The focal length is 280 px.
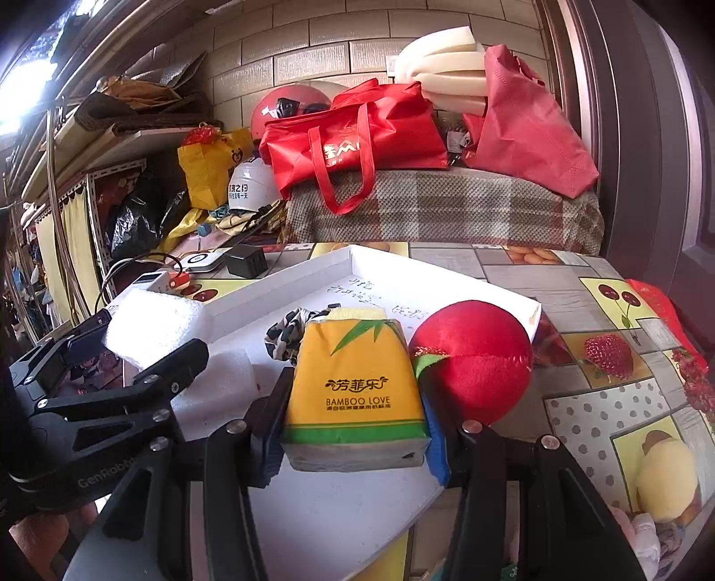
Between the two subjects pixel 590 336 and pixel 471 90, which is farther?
pixel 471 90

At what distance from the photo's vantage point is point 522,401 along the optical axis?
0.572 feet

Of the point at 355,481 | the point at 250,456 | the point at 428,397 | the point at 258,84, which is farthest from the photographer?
the point at 258,84

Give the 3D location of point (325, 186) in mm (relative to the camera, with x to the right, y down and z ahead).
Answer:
(-58, -238, 527)

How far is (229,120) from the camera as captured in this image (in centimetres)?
80.3

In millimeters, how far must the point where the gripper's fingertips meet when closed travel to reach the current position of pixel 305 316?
106

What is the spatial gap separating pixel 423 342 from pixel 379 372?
28 millimetres

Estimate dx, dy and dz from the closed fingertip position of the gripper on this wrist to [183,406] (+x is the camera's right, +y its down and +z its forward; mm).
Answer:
(-125, 39, 33)

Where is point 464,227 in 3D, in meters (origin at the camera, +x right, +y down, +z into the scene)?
(0.231, -0.158, 0.533)

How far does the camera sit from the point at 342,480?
0.138 meters

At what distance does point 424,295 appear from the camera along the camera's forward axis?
295 millimetres

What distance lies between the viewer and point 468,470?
61 millimetres

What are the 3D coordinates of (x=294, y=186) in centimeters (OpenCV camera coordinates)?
(-13.6, -26.5, 57.7)

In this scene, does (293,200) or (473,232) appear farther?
(293,200)

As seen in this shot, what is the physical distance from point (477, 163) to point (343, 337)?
59.5cm

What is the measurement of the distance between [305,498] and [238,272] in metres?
0.360

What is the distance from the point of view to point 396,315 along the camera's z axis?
0.283 meters

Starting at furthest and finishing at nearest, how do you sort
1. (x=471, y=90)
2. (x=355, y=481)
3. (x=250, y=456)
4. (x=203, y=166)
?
1. (x=203, y=166)
2. (x=471, y=90)
3. (x=355, y=481)
4. (x=250, y=456)

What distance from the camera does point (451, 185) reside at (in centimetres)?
49.7

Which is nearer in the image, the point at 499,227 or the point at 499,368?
the point at 499,368

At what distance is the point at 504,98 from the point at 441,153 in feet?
0.644

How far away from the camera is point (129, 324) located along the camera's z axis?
5.14 inches

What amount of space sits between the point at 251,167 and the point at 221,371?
2.187 feet

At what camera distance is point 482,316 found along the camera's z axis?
0.115 m

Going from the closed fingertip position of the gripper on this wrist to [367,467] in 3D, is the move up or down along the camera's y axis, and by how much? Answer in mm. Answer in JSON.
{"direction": "down", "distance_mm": 24}

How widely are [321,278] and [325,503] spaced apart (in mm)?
262

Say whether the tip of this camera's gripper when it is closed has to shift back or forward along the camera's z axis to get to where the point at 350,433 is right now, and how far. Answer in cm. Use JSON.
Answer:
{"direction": "back", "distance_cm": 4.6}
